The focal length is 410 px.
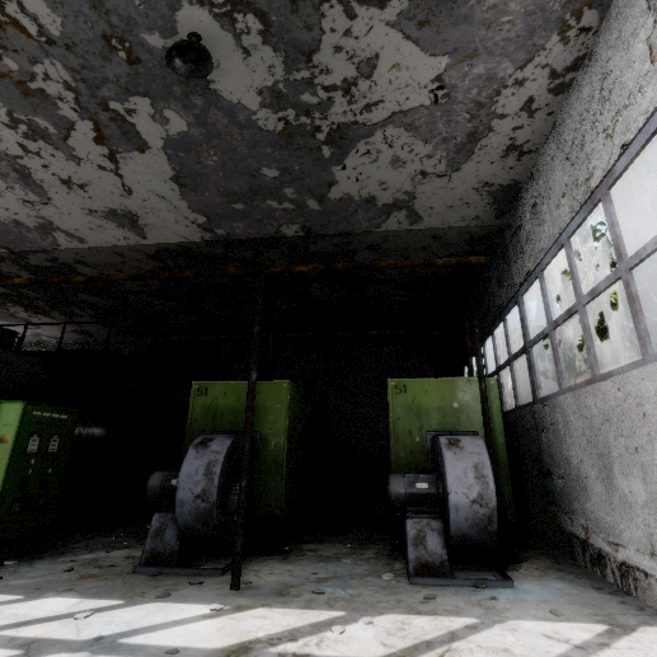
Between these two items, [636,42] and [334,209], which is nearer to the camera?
[636,42]

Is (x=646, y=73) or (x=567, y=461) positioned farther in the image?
(x=567, y=461)

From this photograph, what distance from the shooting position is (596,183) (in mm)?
5345

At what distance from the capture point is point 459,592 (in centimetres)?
539

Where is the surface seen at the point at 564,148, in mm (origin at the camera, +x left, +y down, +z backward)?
(-3796, -2914, -6200)

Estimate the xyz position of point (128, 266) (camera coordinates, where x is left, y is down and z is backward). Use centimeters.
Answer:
(601, -194, -1236)

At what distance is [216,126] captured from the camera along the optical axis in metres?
6.83

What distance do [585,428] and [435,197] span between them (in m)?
5.27

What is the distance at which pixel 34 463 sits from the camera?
7442mm

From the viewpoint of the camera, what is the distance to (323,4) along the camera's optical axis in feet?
15.8

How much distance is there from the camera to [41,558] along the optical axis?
7184 millimetres

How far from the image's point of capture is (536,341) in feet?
26.6

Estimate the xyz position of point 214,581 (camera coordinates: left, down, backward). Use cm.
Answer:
(155, 342, -590)

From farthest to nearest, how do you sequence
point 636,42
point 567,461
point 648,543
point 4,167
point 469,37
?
point 4,167 > point 567,461 > point 469,37 > point 648,543 > point 636,42

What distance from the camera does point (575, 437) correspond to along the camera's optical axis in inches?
259

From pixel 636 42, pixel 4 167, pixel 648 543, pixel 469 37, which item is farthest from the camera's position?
pixel 4 167

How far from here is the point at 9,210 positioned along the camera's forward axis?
31.3 feet

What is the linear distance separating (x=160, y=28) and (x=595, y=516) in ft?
30.1

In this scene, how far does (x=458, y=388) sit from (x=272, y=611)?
15.3ft

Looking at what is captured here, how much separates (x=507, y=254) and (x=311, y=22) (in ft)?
22.2

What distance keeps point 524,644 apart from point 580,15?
712cm

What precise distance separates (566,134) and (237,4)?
5184 mm
